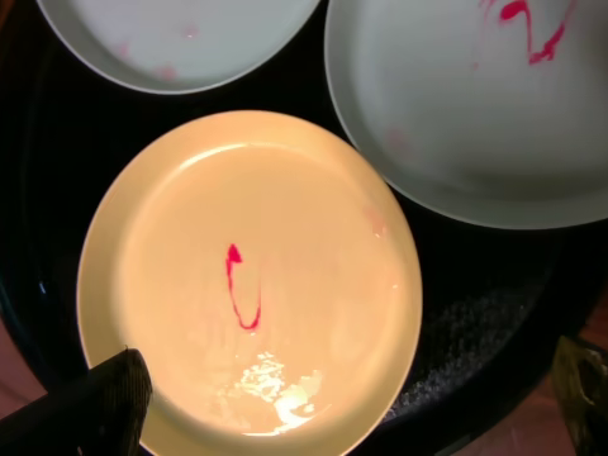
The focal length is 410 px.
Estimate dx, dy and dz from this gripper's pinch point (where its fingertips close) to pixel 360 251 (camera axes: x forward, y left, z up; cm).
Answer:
(11.0, -2.1, 2.3)

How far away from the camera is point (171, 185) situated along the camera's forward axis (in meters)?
0.24

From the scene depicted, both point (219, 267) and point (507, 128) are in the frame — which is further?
point (219, 267)

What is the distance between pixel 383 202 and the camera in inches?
7.60

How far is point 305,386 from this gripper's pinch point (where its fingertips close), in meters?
0.12

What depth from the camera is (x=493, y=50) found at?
181 mm

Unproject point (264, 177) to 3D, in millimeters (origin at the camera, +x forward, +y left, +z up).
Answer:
(224, 21, 27)

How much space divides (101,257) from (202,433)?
0.364 feet

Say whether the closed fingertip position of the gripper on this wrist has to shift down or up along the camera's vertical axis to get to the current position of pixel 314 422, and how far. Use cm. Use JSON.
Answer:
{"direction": "down", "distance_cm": 6.4}

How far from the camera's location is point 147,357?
9.32 inches

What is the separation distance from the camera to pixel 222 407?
223mm

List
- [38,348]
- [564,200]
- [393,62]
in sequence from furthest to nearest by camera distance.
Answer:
[38,348]
[393,62]
[564,200]

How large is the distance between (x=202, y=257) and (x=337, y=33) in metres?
0.14

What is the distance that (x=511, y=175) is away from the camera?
0.18 m

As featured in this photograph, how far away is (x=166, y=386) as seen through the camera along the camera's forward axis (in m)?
0.23

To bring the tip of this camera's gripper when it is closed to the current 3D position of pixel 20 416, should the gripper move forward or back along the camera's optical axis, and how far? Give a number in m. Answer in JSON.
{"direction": "back", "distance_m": 0.025}

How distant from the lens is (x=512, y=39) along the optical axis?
6.95 inches

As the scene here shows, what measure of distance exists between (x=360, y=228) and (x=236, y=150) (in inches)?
3.21

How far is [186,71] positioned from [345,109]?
0.339ft

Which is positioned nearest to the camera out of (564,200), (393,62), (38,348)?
(564,200)

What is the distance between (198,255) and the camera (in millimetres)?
232

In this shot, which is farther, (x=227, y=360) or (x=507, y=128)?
(x=227, y=360)

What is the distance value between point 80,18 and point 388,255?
0.23 metres

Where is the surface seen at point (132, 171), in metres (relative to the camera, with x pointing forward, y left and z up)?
(0.231, 0.092, 0.031)

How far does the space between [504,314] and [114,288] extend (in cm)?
20.9

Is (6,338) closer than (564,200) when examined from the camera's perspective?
No

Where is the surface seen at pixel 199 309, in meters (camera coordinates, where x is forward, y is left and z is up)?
(0.230, 0.056, -0.045)
